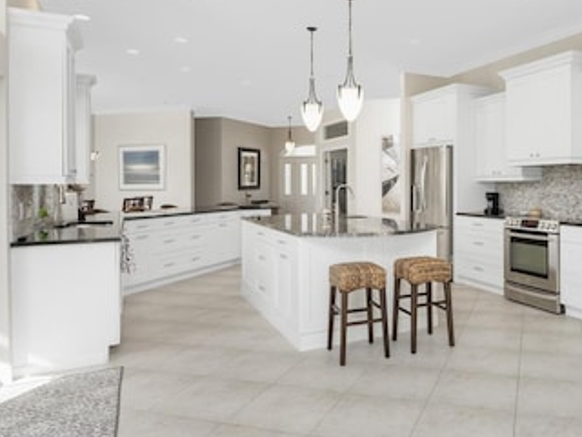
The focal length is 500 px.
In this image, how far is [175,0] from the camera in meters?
4.58

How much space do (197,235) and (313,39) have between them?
11.6 ft

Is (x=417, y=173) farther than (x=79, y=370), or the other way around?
(x=417, y=173)

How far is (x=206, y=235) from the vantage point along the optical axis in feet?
26.1

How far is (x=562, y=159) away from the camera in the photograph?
177 inches

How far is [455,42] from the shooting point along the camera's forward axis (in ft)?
17.7

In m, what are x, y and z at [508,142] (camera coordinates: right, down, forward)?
(2.42, -0.84, 5.14)

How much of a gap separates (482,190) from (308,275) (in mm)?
3118

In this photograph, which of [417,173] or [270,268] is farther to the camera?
[417,173]

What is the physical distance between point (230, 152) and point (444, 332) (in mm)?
7859

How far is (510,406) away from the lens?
2.72 meters

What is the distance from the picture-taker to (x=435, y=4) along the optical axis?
14.0ft

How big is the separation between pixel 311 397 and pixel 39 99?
2.69 metres

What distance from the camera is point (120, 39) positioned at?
19.4 ft

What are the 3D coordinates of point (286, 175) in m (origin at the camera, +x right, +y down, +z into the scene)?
(0.01, -1.06, 12.28)

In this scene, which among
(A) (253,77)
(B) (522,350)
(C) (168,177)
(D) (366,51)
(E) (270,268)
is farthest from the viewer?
(C) (168,177)

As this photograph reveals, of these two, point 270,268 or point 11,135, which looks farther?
point 270,268

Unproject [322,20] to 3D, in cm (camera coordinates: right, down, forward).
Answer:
(34, -196, 486)

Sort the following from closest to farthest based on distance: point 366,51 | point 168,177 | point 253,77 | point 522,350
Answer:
point 522,350 < point 366,51 < point 253,77 < point 168,177

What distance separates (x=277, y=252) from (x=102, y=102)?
6.54 metres

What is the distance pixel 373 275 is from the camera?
3.64 m

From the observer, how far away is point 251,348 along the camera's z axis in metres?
4.13

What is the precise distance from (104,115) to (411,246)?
26.9 feet
